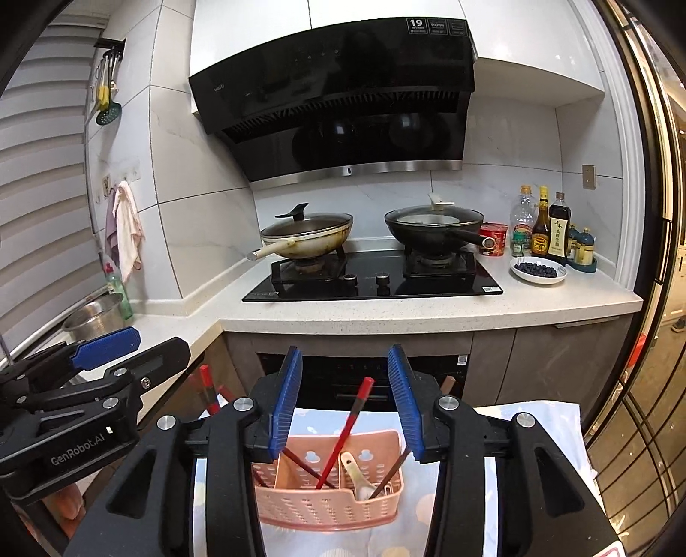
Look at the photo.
Query: Tell me the distance between the camera and pixel x=441, y=373.
Result: ~649mm
Query: Estimate the distance from the camera to pixel x=455, y=389.
Result: ~663mm
Query: Now determine: pixel x=355, y=209 or pixel x=165, y=187, which is farther from the camera?
Result: pixel x=355, y=209
Query: Work out how far pixel x=441, y=373 is from pixel x=165, y=187.
Result: ~949mm
Query: How far back is pixel x=309, y=268 relative to pixel x=432, y=81, as seen by the camera?
Result: ~346mm
Query: please estimate depth for pixel x=488, y=152
Result: ~877mm
